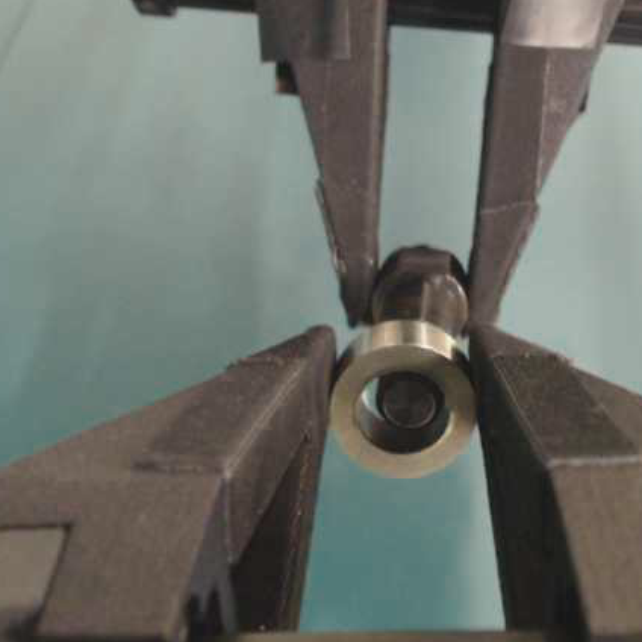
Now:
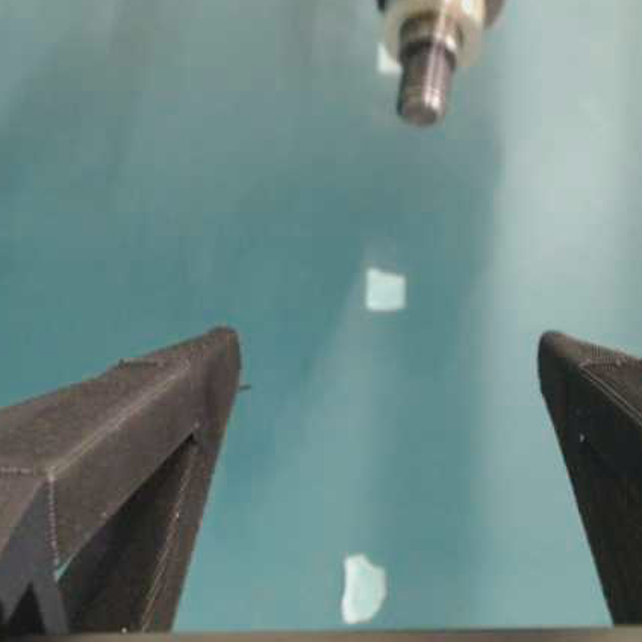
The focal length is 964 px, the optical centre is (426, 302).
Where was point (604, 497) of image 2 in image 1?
on the gripper
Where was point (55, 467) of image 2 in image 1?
on the gripper
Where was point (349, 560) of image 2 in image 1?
out of view
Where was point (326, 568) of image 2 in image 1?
out of view
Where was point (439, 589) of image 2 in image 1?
out of view
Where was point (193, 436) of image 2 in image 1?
on the gripper
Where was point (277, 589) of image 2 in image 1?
out of view
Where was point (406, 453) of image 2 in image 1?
out of view
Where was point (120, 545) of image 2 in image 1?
on the gripper
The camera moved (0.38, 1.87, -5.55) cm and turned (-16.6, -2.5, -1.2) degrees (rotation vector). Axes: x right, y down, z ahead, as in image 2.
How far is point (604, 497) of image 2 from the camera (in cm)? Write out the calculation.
Match in image 1: it moves with the camera, so can't triangulate
Depth ≈ 13.2 cm
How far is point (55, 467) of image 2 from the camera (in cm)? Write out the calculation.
Match in image 1: it moves with the camera, so can't triangulate
Depth ≈ 8.5 cm
